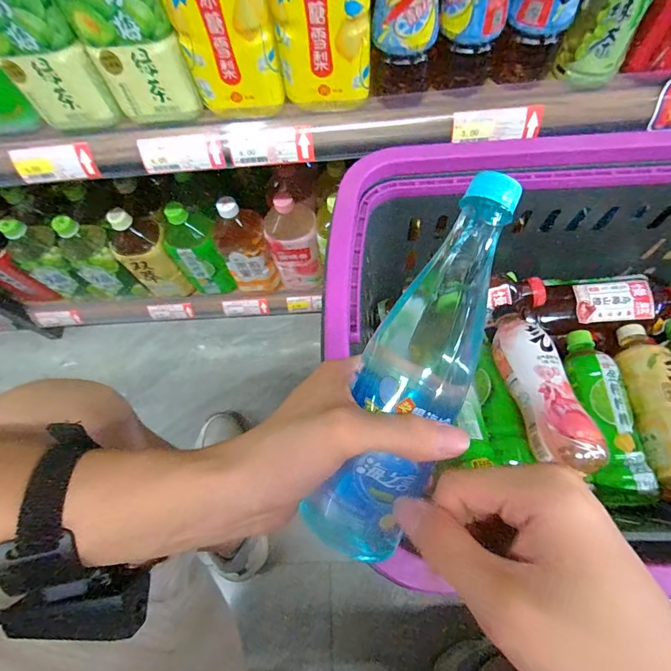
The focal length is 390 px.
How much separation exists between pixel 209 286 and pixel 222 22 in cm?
48.6

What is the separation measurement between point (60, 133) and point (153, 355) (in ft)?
1.751

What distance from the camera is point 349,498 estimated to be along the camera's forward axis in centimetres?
21.4

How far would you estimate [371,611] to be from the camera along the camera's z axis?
0.673 metres

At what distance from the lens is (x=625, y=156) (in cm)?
42.9

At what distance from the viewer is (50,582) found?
0.204 m

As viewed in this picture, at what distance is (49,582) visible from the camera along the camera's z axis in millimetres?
205

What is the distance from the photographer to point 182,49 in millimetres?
364

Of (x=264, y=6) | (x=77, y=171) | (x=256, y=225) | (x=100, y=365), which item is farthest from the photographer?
(x=100, y=365)

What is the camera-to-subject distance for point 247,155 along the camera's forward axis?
0.442 metres

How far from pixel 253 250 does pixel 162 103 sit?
283mm

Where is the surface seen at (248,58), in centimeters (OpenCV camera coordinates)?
(-8.2, -26.1, 36.4)

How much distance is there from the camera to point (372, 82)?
0.408 meters

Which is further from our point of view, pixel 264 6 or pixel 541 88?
pixel 541 88

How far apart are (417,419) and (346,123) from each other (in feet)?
1.190

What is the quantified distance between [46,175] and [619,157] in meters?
0.661

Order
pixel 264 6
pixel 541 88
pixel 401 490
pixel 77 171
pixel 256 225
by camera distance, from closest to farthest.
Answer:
pixel 401 490 → pixel 264 6 → pixel 541 88 → pixel 77 171 → pixel 256 225

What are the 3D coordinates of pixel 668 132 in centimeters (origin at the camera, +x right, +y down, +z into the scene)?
(36.1, -22.0, 41.9)

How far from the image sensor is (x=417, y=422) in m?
0.199

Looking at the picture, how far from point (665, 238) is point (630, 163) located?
175 mm

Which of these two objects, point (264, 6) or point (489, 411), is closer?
point (264, 6)

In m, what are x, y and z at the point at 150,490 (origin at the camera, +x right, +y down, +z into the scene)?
(-0.093, 0.078, 0.194)

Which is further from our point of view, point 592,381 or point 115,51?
point 592,381
